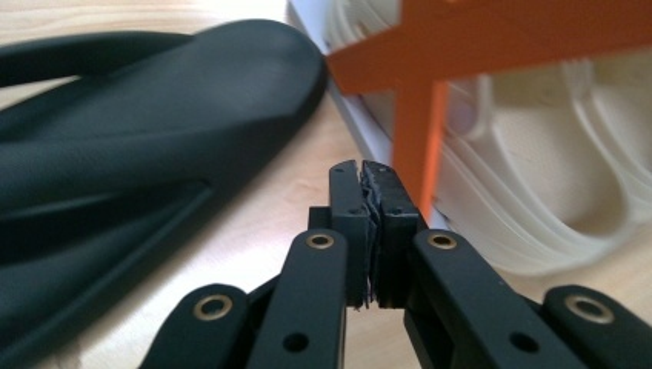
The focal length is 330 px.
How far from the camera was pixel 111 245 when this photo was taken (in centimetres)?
15.0

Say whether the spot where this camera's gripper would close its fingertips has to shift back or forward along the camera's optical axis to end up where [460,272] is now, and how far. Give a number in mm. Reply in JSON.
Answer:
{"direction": "back", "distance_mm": 49}

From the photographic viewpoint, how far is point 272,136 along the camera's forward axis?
18.7 cm

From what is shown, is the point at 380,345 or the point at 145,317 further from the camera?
the point at 380,345

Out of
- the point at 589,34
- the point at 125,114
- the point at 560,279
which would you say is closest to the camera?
the point at 589,34

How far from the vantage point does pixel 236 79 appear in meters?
0.192

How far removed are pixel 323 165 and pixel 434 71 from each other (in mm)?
93

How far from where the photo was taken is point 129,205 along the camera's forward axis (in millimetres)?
156

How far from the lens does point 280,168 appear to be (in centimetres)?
20.8

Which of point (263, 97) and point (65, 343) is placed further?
point (263, 97)

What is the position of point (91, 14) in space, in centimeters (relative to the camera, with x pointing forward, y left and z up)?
(22.5, 16.0, 11.6)

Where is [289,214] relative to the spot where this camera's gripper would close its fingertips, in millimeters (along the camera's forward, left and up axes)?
(84, 31, -16)

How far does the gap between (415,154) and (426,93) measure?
0.113 ft

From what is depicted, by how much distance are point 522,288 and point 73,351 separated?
0.802 ft

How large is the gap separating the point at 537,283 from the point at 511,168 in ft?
0.322

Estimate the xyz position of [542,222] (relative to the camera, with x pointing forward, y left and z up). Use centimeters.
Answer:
(16.2, -10.6, -1.8)

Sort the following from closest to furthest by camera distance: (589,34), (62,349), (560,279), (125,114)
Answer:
(589,34)
(62,349)
(125,114)
(560,279)

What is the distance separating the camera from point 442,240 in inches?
2.94

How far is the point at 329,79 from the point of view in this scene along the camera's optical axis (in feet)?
0.784

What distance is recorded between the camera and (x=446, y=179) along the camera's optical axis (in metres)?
0.194

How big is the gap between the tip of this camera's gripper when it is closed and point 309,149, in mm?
113

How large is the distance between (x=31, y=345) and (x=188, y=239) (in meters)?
0.071

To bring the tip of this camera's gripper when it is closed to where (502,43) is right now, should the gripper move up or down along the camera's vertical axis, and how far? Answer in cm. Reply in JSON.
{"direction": "up", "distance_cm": 5.1}

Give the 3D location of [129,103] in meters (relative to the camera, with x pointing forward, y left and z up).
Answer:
(0.172, 0.101, 0.042)

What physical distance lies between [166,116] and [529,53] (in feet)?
0.533

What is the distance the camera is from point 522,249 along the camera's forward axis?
174 millimetres

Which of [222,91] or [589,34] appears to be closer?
[589,34]
